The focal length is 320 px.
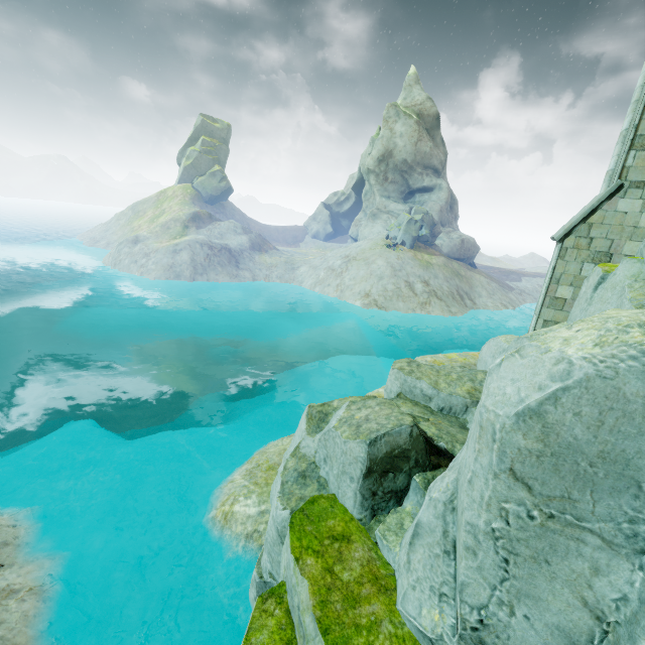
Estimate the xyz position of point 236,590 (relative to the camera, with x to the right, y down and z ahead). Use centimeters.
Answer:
(-225, 697, 841)

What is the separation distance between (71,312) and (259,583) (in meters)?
39.0

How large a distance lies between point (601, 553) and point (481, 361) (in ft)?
34.2

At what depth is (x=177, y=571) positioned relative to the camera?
868cm

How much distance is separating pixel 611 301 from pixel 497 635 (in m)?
7.93

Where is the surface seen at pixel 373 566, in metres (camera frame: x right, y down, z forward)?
(0.86, 4.12, 5.44)

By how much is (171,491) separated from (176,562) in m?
2.39

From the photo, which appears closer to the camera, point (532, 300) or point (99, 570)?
point (99, 570)

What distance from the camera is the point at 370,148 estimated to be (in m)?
56.5

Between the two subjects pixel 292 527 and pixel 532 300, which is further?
pixel 532 300

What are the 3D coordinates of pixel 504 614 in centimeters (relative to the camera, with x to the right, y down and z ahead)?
(213, 341, 377)

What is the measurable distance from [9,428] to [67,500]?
17.0 meters

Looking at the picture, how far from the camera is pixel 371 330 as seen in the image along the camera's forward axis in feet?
111

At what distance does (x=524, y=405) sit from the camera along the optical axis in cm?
324

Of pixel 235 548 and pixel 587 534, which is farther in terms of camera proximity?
pixel 235 548

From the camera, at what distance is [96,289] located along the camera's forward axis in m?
39.2

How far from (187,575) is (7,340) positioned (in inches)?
1512

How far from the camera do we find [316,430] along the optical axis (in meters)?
8.02

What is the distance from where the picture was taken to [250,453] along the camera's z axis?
41.8ft

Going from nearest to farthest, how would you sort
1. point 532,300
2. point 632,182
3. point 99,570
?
point 99,570 < point 632,182 < point 532,300

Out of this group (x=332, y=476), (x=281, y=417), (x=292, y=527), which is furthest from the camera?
(x=281, y=417)

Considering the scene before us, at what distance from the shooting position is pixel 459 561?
4199 millimetres

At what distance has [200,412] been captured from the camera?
1984 centimetres
